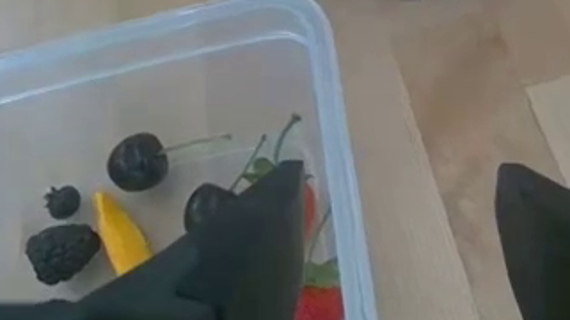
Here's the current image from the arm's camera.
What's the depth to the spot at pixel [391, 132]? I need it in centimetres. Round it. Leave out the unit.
24
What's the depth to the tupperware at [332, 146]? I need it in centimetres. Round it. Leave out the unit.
16
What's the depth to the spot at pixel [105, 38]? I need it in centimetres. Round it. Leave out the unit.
22
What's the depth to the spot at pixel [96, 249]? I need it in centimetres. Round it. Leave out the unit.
25
